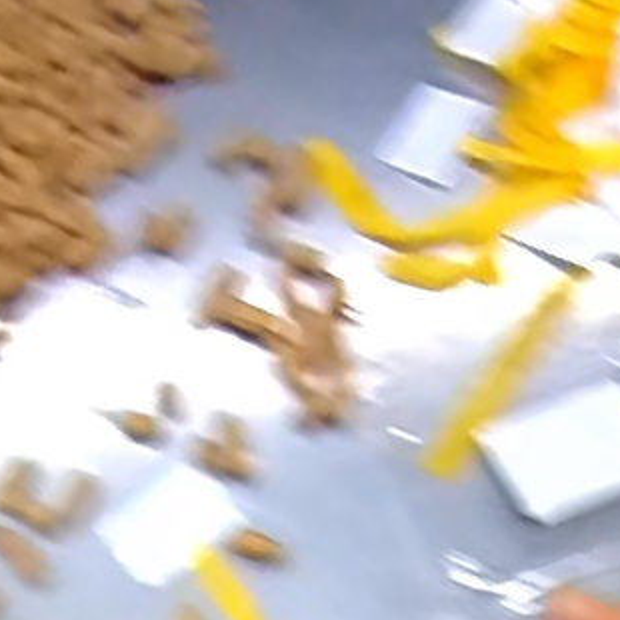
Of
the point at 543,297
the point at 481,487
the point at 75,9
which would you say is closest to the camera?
the point at 481,487

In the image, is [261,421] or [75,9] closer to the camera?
[261,421]

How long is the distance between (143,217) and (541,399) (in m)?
0.235

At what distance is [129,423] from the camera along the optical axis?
1.927 feet

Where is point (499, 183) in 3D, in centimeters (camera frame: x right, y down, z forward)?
(10.3, -6.8, 64.8)

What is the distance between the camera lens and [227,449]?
1.917 feet

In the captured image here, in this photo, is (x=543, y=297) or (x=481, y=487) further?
(x=543, y=297)

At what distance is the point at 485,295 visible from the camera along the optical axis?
0.625 m

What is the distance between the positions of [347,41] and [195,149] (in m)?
0.116

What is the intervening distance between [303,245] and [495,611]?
0.726ft

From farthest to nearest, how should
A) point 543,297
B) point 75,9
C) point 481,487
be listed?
point 75,9 > point 543,297 > point 481,487

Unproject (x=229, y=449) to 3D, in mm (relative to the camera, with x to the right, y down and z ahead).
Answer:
(-42, 72, 585)

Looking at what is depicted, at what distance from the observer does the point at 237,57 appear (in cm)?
70.0

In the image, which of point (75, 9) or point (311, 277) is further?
point (75, 9)

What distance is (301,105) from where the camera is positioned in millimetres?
683

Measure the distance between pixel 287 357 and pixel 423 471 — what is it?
94 mm

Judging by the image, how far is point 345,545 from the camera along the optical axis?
569mm

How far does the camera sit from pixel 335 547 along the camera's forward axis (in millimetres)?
569

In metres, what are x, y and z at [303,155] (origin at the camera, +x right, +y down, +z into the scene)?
(-0.005, -0.086, 0.656)

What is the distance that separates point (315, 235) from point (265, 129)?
0.072 meters

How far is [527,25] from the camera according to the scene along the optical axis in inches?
26.83

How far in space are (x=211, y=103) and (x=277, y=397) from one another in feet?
0.620

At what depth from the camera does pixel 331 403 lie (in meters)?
0.595
